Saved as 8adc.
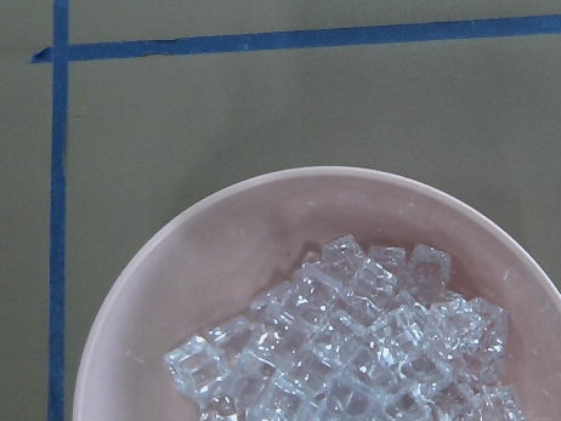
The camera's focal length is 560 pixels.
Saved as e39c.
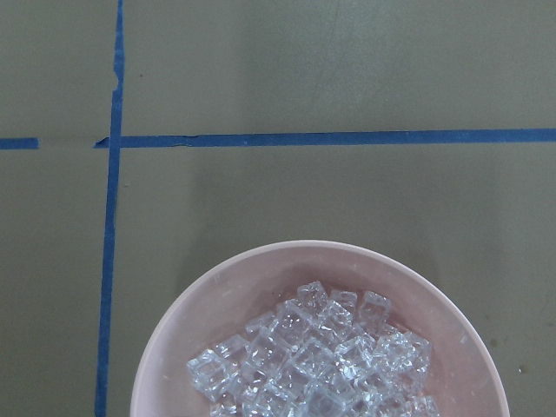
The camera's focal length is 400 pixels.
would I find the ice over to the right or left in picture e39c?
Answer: Right.
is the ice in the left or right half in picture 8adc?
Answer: Left.
